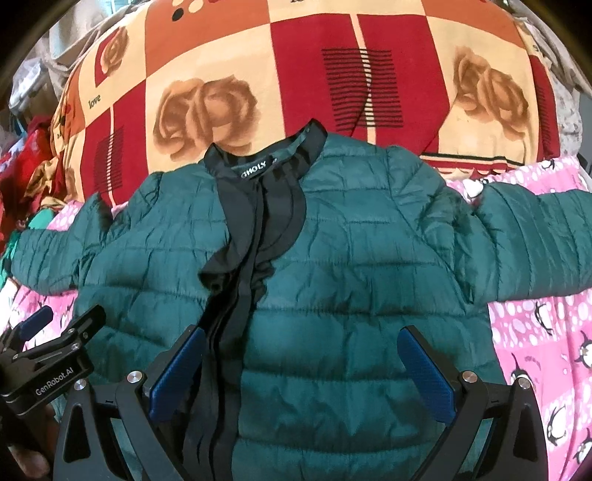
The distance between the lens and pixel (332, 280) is 18 cm.
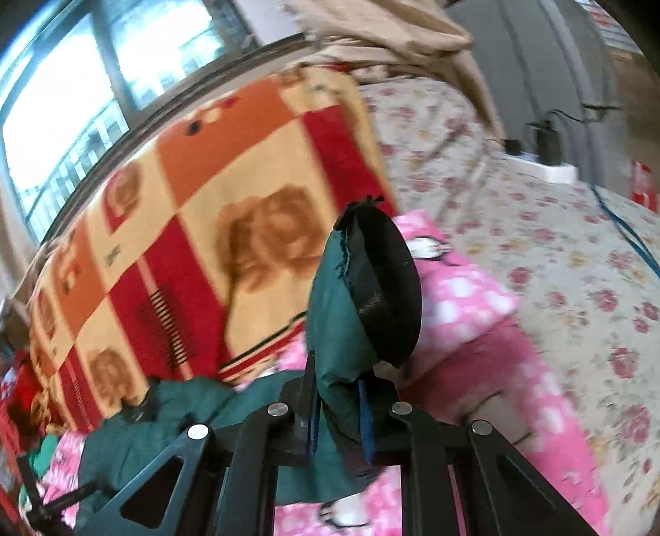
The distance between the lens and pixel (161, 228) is 39 cm.
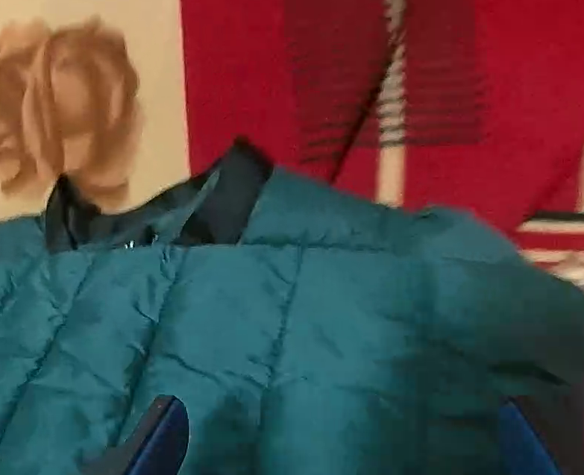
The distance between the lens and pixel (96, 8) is 28 cm.
